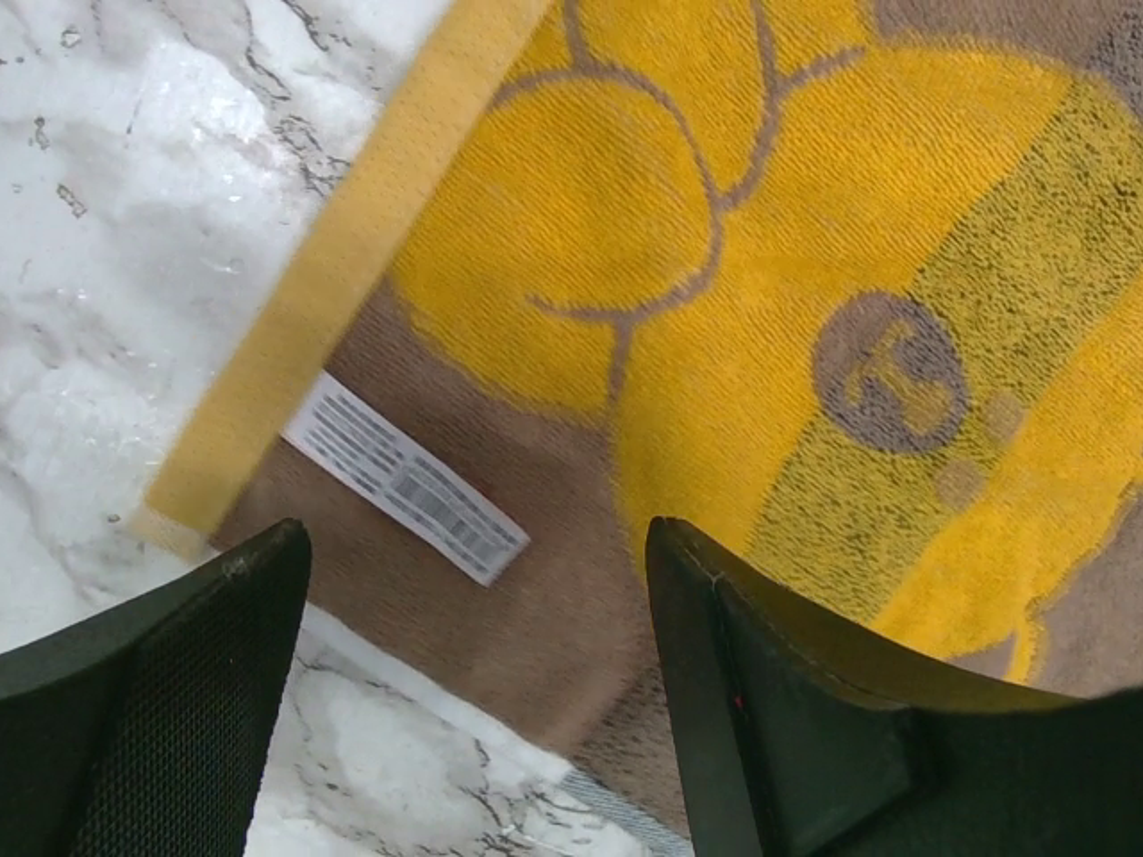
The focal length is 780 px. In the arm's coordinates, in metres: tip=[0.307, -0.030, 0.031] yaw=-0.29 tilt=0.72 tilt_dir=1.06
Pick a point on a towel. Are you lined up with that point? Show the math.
Towel: at (809, 290)
Where the gripper would land, going straight down: (462, 507)
Offset right in the picture ≈ 0.079 m
Offset up in the picture ≈ 0.047 m
Picture right, in the arm's axes = (cos(yaw), sin(yaw)) = (cos(-0.29), sin(-0.29)) = (0.958, -0.286)
Picture up, in the arm's axes = (-sin(yaw), cos(yaw)) = (0.286, 0.958)
Move = offset right × picture right + offset up × picture up = 0.079 × (0.958, -0.286) + 0.047 × (0.286, 0.958) = (0.089, 0.022) m
New position = tip + move = (0.307, -0.030) + (0.089, 0.022) = (0.396, -0.008) m
Length of the move = √(0.089² + 0.022²) = 0.092 m
Lined up (within 0.02 m)? 0.092 ≥ 0.02, so no
